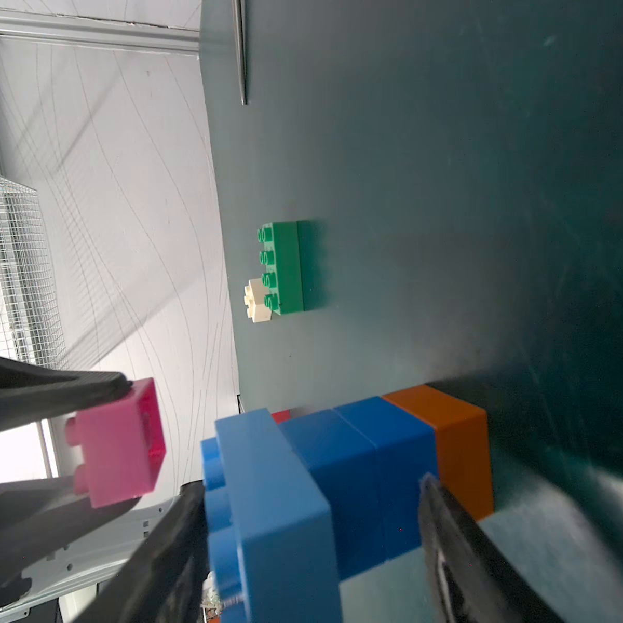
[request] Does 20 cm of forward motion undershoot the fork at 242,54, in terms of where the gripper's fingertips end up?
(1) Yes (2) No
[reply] (1) Yes
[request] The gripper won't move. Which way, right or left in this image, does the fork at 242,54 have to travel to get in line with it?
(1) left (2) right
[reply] (2) right
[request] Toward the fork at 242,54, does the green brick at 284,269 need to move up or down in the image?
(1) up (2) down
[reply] (1) up
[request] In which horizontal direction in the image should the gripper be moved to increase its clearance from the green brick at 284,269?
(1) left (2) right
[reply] (2) right
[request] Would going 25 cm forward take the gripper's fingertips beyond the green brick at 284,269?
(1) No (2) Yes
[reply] (2) Yes
